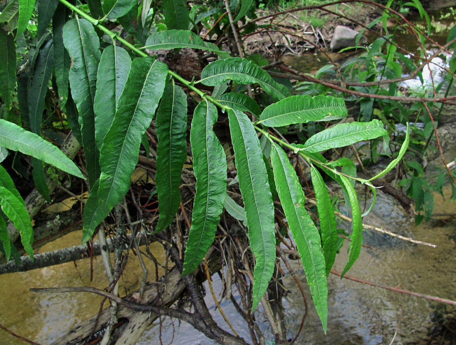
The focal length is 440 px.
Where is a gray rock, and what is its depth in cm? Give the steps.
Pixel: (345, 38)
Opposite edges: (331, 39), (365, 37)
Apparent size = √((365 − 331)² + (39 − 37)²) = 34 px
True size ≈ 23.0 cm
Depth = focal length × true size / apparent size = 440 × 23.0 / 34 = 297.6 cm
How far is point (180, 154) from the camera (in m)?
0.733
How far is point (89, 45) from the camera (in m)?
0.764
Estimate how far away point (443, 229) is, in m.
1.480
